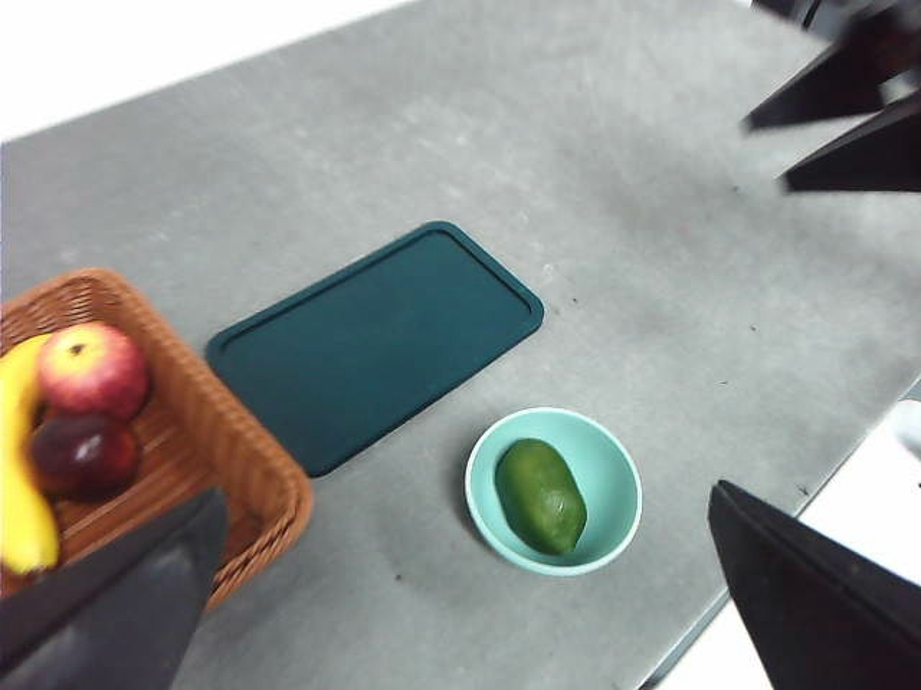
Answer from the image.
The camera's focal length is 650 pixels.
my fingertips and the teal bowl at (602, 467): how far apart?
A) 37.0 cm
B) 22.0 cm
A)
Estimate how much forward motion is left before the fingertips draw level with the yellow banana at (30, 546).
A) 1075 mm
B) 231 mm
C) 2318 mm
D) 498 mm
B)
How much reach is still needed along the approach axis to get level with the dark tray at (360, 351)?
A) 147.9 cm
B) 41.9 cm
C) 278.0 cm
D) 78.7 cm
B)
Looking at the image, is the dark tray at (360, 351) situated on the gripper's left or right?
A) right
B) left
B)
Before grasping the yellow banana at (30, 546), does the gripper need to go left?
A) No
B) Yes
B)
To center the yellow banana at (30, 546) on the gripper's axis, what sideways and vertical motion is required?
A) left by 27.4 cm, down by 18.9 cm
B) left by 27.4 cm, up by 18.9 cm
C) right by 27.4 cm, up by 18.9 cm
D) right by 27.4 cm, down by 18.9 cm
A)
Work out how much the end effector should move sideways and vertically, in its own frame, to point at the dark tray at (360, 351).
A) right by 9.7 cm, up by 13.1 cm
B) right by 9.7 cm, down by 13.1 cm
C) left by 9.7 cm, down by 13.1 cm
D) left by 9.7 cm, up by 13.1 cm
C)
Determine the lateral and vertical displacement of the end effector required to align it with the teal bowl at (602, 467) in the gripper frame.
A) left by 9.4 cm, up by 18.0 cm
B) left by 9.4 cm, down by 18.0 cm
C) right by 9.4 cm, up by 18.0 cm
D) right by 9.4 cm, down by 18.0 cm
D)
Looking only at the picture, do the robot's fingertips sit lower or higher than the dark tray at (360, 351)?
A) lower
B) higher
A)
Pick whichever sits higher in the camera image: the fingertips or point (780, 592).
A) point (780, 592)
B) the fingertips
B)
